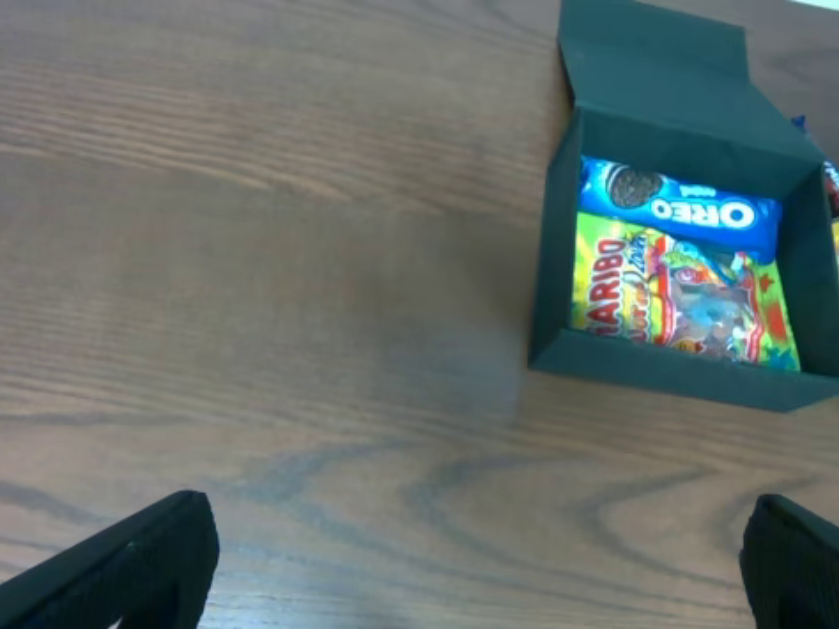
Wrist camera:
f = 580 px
Please say if the matte black square cardboard box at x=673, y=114 is on the left or right of the tool.
right
How much higher or lower than the tool line is the matte black square cardboard box, as seen by the wrist camera (centimeters)? Digits only. Count up as positive.
1.9
Along the direction of approach, how far does the matte black square cardboard box lie ahead of the tips (centimeters)? Digits only.
40.1
